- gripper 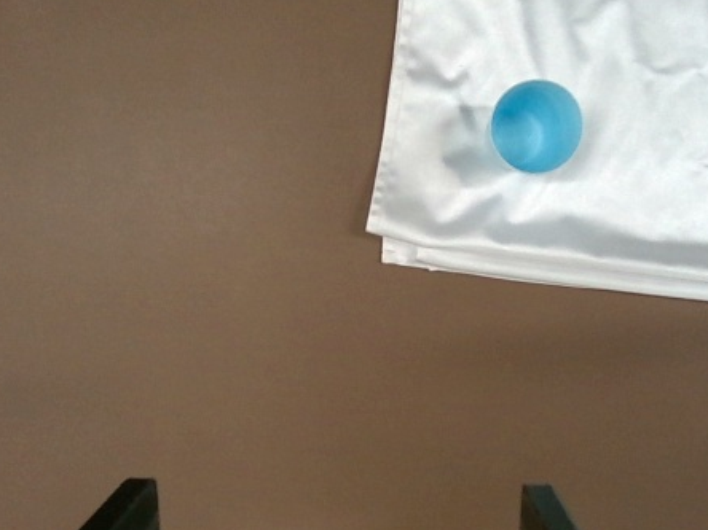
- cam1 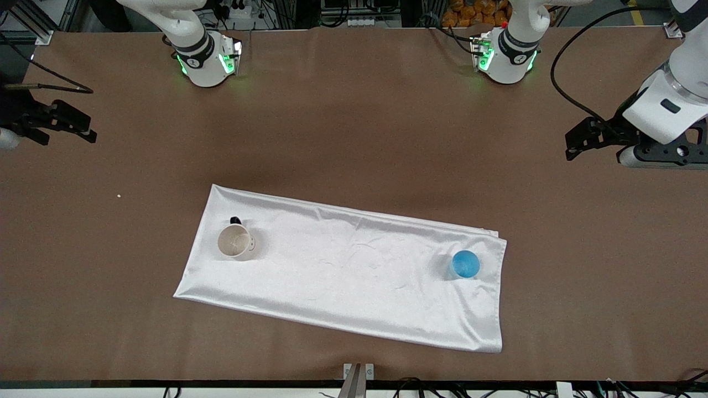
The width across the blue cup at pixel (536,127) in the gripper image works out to 7.2 cm.
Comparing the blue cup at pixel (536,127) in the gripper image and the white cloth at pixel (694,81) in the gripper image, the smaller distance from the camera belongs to the blue cup.
